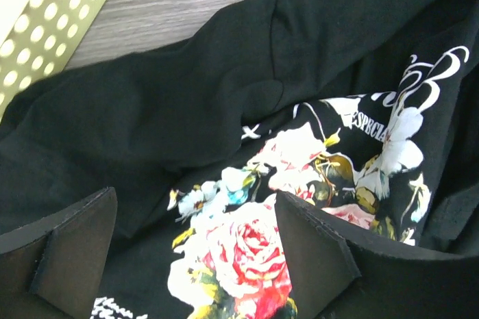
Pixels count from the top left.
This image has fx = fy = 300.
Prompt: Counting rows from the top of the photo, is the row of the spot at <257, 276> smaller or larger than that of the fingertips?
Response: The row number is larger for the spot at <257, 276>.

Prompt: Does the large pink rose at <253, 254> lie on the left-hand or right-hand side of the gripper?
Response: In this image, the large pink rose at <253, 254> sits on the gripper's right.

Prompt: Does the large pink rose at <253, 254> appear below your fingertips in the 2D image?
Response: Yes.

